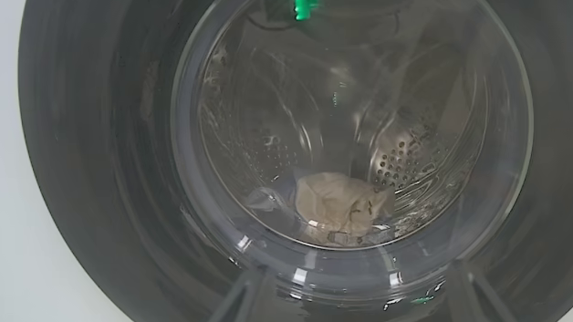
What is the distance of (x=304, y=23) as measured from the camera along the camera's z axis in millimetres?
352

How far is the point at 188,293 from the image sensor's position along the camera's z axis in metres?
0.39

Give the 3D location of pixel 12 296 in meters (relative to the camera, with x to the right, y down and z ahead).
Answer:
(-0.243, 0.122, 0.436)

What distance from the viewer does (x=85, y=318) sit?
43.7 cm

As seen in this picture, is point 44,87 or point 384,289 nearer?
point 44,87

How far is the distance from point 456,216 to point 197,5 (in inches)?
10.72

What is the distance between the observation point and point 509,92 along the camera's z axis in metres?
0.32

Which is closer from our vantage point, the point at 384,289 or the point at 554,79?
the point at 554,79

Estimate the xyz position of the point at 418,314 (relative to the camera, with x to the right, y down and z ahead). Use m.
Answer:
(0.117, 0.138, 0.379)

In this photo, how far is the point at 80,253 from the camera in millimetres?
373

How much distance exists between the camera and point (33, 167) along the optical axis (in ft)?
1.16

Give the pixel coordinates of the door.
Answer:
[100, 150]

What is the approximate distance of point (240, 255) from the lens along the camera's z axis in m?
0.40

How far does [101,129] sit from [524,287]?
357 mm

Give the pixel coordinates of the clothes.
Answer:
[337,206]

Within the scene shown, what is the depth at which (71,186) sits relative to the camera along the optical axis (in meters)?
0.35

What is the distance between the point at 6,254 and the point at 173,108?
0.653 feet

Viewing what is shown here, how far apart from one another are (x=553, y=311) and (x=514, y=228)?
84mm
